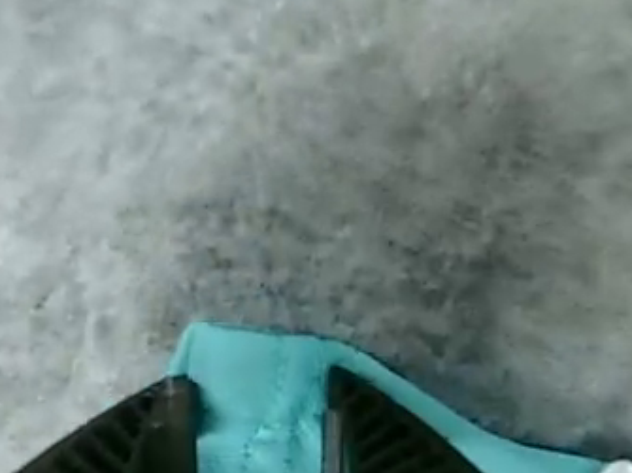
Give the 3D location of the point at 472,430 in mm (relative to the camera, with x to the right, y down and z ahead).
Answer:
(22, 28, 126)

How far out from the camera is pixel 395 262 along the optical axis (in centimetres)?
11.7

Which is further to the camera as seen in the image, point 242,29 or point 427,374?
point 427,374

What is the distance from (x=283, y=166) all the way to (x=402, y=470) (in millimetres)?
39

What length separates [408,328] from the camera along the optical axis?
12.2 cm

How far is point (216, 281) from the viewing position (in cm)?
11.6

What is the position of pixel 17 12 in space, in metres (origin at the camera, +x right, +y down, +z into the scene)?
(-0.034, -0.026, 0.096)

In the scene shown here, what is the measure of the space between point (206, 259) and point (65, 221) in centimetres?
1.9

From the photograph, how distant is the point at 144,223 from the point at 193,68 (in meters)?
0.02

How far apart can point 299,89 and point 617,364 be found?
0.205ft

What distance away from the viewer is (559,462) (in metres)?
0.13

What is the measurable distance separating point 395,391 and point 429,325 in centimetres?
1.1

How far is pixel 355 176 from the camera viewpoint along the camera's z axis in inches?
4.32

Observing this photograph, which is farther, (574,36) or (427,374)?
(427,374)

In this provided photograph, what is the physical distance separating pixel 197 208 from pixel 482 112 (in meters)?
0.04

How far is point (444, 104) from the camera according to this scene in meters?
0.11

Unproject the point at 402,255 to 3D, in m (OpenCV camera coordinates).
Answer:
(0.012, 0.002, 0.116)

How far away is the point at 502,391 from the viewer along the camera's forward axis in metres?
0.13

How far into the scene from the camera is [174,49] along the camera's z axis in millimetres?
100

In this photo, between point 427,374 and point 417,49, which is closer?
point 417,49

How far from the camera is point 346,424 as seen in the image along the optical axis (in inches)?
4.24
